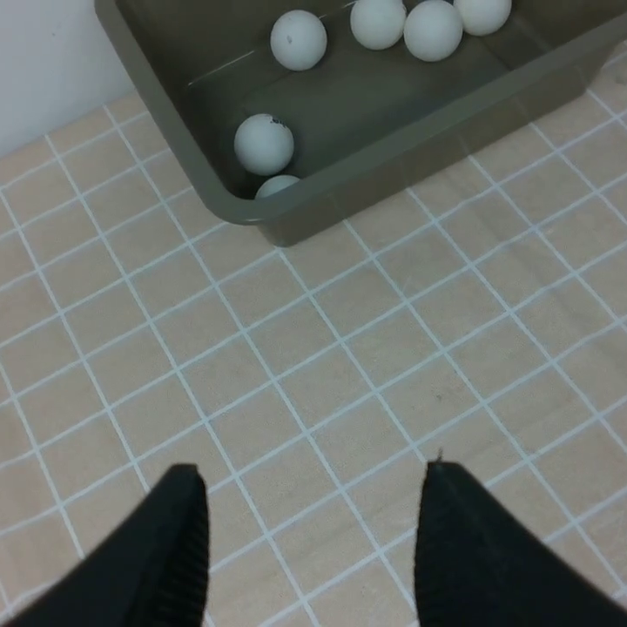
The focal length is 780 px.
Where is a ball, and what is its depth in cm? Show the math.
Position in the image: (432, 29)
Opposite edges: (404, 30), (462, 30)
Span in the image = 462 − 404 = 58 px
Actual span ≈ 4.0 cm
Depth = focal length × actual span ÷ span in the image = 780 × 4.0 ÷ 58 = 53.8 cm
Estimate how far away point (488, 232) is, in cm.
50.3
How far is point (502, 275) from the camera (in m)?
0.489
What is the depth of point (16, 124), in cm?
57.4
